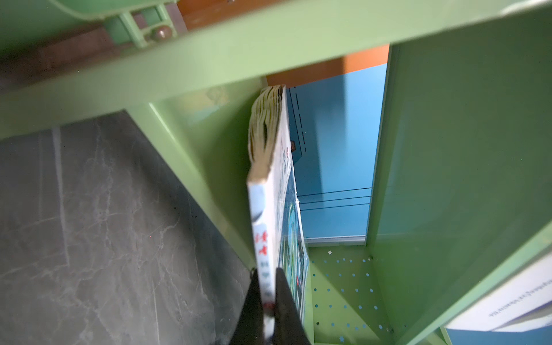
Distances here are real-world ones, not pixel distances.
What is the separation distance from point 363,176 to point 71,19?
571mm

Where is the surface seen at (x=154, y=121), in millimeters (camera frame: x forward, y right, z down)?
(65, -39, -15)

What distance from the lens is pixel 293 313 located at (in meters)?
0.07

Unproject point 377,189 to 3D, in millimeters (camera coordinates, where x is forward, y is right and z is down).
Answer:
(336, 189, 33)

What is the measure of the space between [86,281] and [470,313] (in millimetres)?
304

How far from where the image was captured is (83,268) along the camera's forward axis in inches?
5.60

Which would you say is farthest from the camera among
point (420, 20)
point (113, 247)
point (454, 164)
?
point (113, 247)

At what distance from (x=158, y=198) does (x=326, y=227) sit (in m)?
0.61

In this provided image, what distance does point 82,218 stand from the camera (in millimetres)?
146

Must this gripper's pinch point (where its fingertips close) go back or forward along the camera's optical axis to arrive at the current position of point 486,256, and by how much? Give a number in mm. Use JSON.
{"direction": "forward", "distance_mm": 25}

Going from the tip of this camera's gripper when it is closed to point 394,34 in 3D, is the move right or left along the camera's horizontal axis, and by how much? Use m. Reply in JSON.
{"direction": "right", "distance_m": 0.028}

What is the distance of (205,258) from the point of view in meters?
0.29

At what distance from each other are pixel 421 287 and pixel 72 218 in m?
0.34

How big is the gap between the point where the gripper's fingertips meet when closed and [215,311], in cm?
26.2

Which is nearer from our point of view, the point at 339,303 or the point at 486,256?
the point at 486,256

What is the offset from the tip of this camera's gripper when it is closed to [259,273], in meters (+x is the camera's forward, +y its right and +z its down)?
(-0.025, -0.003, -0.016)

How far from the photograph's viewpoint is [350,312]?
398 mm

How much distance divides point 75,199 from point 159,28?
134mm

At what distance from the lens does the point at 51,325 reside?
12.2 cm

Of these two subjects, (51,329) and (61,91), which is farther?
(51,329)

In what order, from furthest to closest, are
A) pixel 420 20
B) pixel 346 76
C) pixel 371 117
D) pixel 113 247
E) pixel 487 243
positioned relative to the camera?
pixel 371 117 > pixel 346 76 > pixel 113 247 > pixel 487 243 > pixel 420 20

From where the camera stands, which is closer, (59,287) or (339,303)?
(59,287)

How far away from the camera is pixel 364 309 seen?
1.303 feet

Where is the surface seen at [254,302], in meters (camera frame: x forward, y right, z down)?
(0.070, -0.005, 0.045)

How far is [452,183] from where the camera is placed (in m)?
0.14

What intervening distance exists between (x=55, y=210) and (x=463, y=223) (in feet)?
0.93

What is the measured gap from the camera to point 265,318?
0.07 metres
